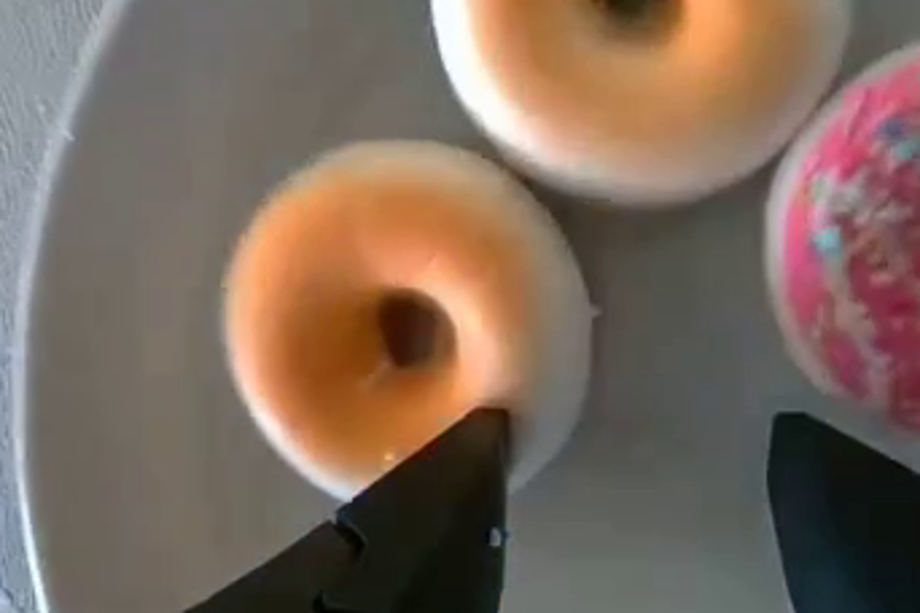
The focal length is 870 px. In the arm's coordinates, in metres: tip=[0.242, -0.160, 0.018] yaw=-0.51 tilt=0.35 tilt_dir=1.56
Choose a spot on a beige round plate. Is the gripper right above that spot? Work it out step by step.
Beige round plate: pixel (111, 243)
Spot straight below the gripper: (665, 433)
Offset right in the picture ≈ -0.094 m
Offset up in the picture ≈ 0.028 m
Picture right, in the arm's axes = (cos(yaw), sin(yaw)) = (cos(-0.51), sin(-0.51)) = (0.873, -0.488)
Picture up, in the arm's axes = (-sin(yaw), cos(yaw)) = (0.488, 0.873)
Move = offset right × picture right + offset up × picture up = -0.094 × (0.873, -0.488) + 0.028 × (0.488, 0.873) = (-0.068, 0.070) m
Target = tip + move = (0.242, -0.160) + (-0.068, 0.070) = (0.174, -0.090) m
Length of the move = √((-0.068)² + 0.070²) = 0.098 m
Lined up (within 0.02 m)? 0.098 ≥ 0.02, so no
